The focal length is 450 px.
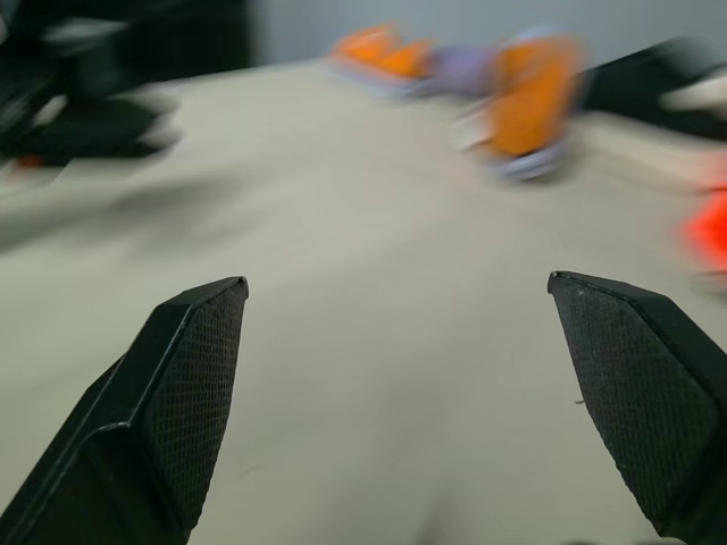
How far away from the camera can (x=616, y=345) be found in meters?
0.08

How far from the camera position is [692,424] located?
6.0 cm

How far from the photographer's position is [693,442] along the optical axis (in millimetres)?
60

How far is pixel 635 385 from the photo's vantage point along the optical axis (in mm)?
72

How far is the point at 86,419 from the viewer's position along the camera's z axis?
0.187 ft

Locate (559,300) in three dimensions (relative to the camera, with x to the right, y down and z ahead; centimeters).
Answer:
(4.5, 0.6, 9.9)

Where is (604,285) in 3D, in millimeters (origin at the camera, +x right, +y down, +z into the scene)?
(46, 3, 83)

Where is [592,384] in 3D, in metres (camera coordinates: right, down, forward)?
(0.045, 0.021, 0.084)

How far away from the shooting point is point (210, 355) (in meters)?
0.08

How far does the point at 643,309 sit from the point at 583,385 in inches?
0.90

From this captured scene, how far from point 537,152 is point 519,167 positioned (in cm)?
2.3

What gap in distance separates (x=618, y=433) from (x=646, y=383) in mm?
13

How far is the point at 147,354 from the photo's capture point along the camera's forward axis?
0.07 meters

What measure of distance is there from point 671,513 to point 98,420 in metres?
0.08

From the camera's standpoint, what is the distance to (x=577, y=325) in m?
0.09

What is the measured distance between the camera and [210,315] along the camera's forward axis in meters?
0.08
